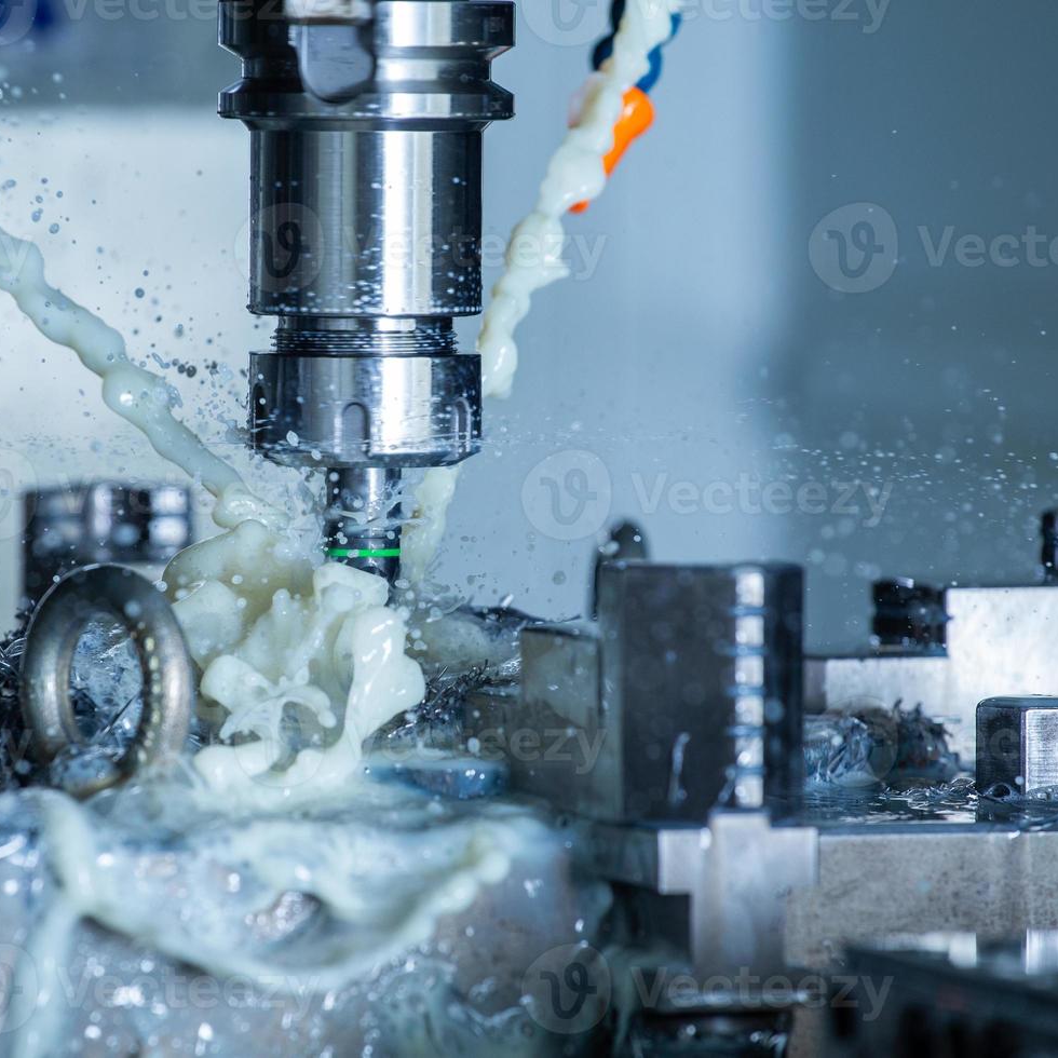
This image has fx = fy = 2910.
The true width of the metal ring is 4.3 centimetres.
